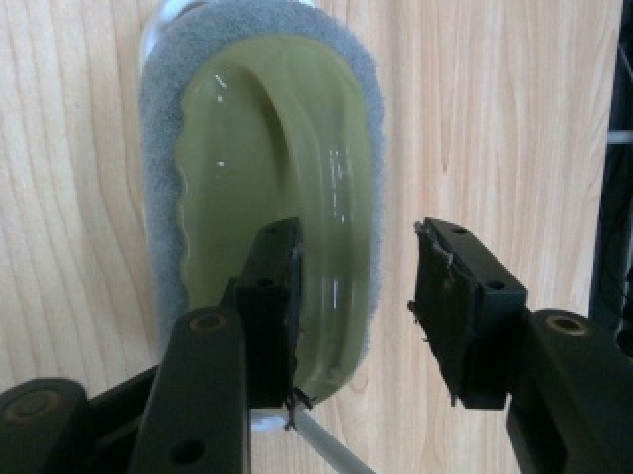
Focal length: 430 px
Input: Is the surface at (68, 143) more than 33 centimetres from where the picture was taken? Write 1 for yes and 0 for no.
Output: 0
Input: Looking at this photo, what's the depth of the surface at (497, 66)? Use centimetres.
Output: Somewhere near 25.1 centimetres.
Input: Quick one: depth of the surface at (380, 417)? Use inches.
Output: About 9.8 inches from the camera.
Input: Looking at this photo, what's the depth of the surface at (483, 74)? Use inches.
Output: 9.7 inches from the camera.
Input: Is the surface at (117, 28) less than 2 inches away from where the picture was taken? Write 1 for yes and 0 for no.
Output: 0
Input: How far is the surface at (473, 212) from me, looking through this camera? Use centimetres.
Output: Somewhere near 26.1 centimetres.
